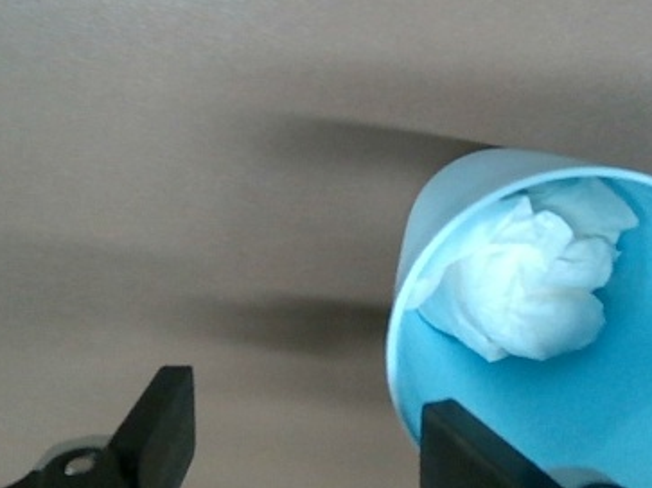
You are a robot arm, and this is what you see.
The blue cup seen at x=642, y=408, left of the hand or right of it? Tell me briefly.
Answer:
The blue cup lies to the gripper's right.
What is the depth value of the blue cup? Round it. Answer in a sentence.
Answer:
In this image, the depth of the blue cup is roughly 6 inches.
